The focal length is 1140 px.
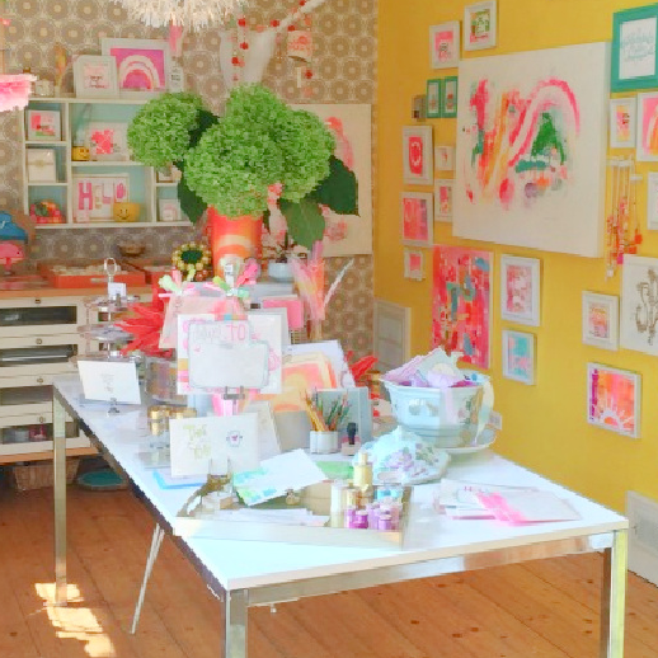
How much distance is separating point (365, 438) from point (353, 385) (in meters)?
0.14

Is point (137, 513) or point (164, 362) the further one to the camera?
point (137, 513)

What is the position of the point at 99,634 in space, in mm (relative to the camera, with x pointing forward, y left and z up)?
(3724, 742, -989)

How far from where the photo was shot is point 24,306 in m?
4.95

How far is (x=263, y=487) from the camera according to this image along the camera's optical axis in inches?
94.6

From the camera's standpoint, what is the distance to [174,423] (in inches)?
96.1

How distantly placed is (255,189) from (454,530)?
40.2 inches

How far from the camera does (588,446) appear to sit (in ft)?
14.8

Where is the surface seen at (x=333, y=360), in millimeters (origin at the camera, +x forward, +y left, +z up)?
(2881, -11, -78)

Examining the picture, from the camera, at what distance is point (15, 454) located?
16.4ft

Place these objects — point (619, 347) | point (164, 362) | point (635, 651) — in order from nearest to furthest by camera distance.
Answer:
1. point (164, 362)
2. point (635, 651)
3. point (619, 347)

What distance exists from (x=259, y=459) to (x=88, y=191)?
319cm

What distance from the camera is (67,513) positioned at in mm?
4946

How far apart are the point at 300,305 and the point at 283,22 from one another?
2.99m

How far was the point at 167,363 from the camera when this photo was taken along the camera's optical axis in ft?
10.00

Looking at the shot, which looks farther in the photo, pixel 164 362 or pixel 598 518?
pixel 164 362

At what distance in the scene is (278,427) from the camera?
2.78m

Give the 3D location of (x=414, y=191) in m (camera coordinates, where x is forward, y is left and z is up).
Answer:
(5.74, -0.43, 0.70)

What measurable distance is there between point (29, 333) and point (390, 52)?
2387 mm

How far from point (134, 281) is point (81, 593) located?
4.97 ft

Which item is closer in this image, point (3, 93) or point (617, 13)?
point (3, 93)

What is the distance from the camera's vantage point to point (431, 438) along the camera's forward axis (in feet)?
8.88

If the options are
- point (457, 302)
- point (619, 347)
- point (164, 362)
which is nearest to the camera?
point (164, 362)
